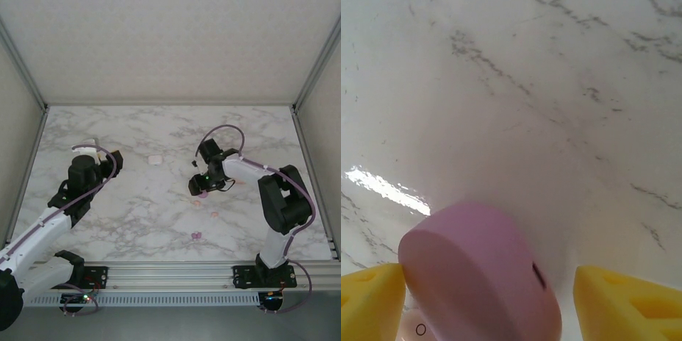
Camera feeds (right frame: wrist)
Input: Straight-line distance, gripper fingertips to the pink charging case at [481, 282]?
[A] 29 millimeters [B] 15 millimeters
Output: B
